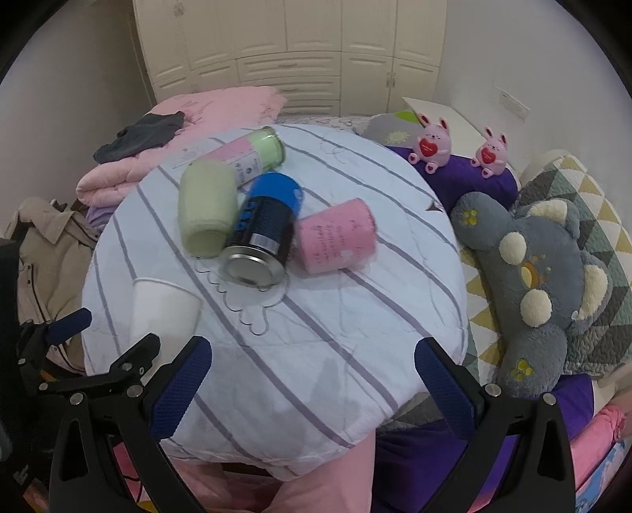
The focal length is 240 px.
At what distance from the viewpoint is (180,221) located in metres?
0.242

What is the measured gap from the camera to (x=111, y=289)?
24.5 centimetres

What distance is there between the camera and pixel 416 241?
27.2cm

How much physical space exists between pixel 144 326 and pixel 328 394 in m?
0.165

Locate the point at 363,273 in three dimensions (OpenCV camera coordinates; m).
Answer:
(0.054, 0.003, 0.250)

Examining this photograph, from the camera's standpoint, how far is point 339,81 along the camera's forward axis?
4.808 ft

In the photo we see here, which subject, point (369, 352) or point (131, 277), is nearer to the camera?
point (369, 352)

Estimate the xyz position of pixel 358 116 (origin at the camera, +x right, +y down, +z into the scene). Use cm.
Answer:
(39.1, -128.9, 171.4)

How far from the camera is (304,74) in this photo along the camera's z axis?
1.426 meters

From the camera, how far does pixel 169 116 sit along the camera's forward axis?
87.6 cm

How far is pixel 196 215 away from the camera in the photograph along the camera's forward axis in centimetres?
23.0

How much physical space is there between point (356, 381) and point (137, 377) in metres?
0.169

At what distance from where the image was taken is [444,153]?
0.546m

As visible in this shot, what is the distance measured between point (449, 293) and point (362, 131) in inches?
49.52

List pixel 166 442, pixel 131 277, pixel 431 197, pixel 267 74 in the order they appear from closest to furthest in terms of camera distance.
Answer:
1. pixel 166 442
2. pixel 131 277
3. pixel 431 197
4. pixel 267 74

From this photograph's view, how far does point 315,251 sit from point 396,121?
1216 millimetres

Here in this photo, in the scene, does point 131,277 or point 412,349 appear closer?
point 412,349
